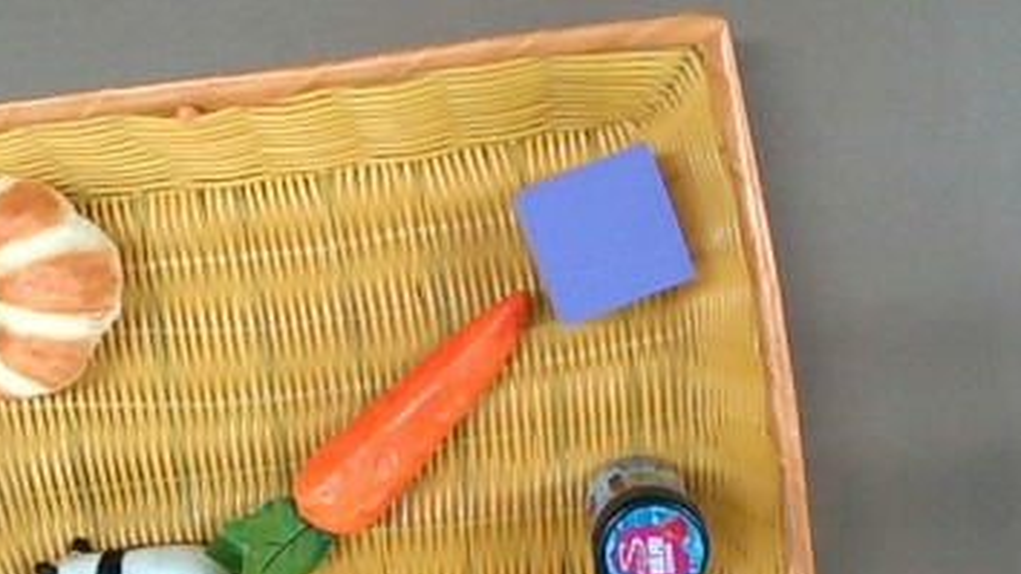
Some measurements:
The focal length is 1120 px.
Question: Of the tray near column 312, row 220 and the block near column 601, row 223, which object has the smaller physical size?
Answer: The block.

Question: Compared with the block near column 601, row 223, which side is the carrot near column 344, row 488 on in the image, left or right?
Answer: Left.

Question: Would a person carrying the croissant over to the block near column 601, row 223 have to move it toward the right or the left side of the photo?
Answer: Right.

Question: I need the croissant at the tray near column 312, row 220. Do I move it left or right in the picture?
Answer: Right.

